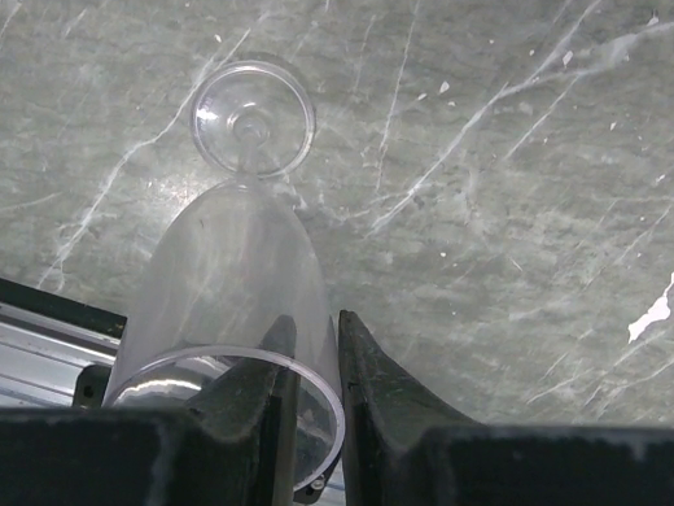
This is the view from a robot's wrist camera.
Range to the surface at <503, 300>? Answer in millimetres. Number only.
339
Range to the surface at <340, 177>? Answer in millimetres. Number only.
304
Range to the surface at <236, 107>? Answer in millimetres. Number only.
287
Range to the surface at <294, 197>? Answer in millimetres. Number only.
309
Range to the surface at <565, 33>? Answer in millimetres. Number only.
271
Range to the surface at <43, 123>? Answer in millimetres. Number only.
290
